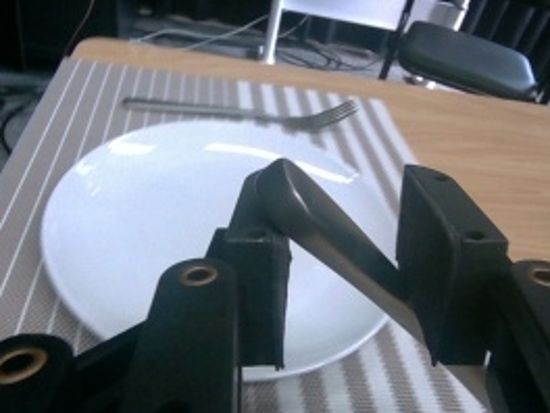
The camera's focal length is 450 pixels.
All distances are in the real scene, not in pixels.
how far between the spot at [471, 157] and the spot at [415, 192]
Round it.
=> Around 36 centimetres.
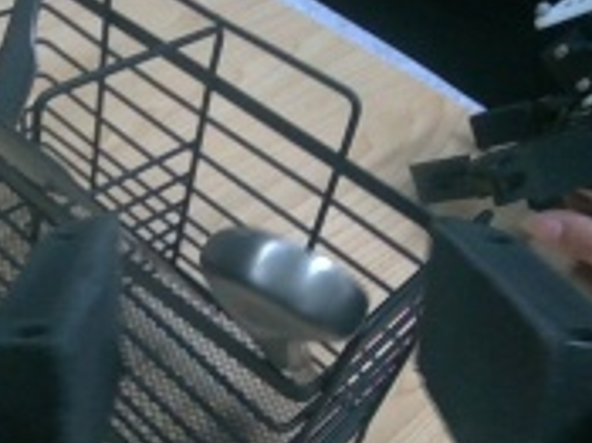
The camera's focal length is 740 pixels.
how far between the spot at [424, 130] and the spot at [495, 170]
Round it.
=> Around 12 centimetres.
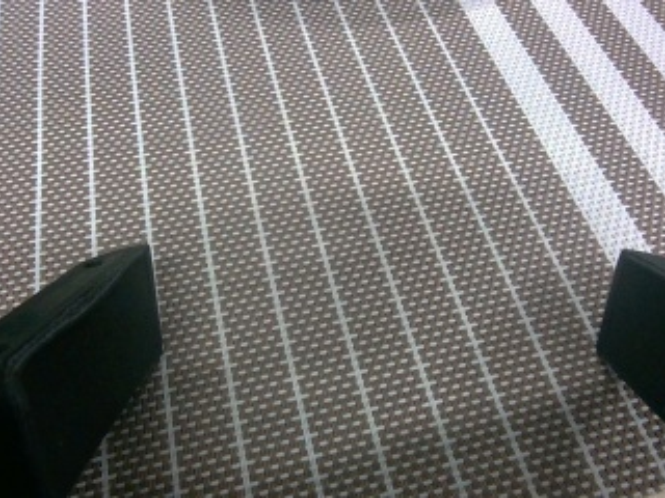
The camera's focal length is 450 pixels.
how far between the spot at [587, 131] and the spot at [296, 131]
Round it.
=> Around 8 centimetres.
